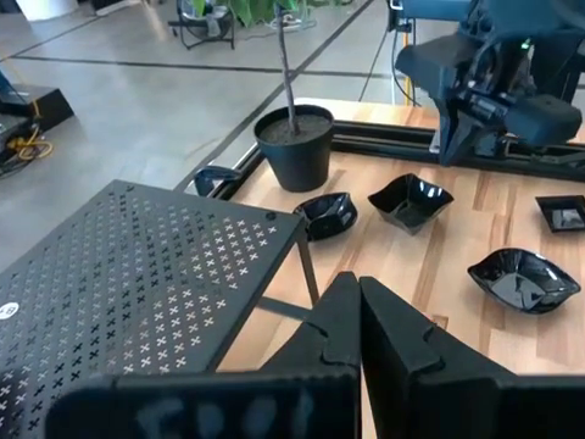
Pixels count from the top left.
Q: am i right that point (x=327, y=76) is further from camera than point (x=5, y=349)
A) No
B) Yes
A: B) Yes
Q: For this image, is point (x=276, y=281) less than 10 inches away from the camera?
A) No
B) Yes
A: A) No
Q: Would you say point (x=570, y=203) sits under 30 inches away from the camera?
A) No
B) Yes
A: B) Yes
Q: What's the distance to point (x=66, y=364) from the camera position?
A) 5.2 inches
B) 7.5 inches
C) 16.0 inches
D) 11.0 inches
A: D) 11.0 inches
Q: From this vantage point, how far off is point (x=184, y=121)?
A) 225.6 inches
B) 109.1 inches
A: B) 109.1 inches
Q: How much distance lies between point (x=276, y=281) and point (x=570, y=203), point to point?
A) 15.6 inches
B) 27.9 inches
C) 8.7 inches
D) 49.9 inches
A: A) 15.6 inches
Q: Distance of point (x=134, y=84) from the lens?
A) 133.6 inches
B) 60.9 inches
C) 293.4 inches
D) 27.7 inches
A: A) 133.6 inches
